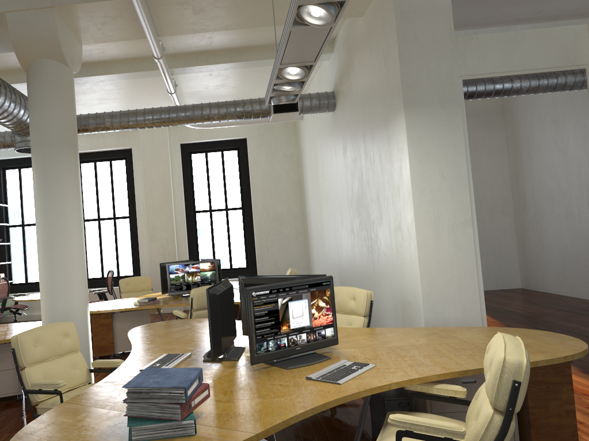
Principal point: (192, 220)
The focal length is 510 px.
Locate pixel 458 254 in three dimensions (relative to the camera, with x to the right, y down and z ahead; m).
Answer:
(2.55, 0.32, 4.89)

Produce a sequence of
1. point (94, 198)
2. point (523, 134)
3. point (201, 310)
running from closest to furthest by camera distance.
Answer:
1. point (201, 310)
2. point (523, 134)
3. point (94, 198)

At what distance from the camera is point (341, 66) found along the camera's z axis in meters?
7.28

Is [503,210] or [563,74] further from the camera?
[503,210]

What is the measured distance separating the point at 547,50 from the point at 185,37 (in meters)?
4.22

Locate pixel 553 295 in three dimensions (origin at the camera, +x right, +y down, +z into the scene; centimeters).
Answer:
(716, 149, 1011)

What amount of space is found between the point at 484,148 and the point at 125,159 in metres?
8.34

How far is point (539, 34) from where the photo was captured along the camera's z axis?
4.91 metres

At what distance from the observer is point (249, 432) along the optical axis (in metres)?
2.32

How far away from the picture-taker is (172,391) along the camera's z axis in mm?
2332

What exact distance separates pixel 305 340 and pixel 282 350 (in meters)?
0.22

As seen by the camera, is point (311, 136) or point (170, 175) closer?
point (311, 136)

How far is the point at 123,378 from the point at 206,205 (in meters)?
16.3

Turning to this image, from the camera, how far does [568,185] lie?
9.63 meters

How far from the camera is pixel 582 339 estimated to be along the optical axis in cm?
647

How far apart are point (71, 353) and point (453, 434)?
297 cm

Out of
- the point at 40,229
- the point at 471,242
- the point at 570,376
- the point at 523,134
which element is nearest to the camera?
the point at 570,376

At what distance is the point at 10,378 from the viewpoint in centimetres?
561

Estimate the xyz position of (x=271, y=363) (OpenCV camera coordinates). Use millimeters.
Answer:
(534, 975, 3465)

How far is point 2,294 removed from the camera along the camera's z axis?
34.0 feet

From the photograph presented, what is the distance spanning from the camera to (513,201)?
11515 mm

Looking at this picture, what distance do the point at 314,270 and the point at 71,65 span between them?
7087 millimetres
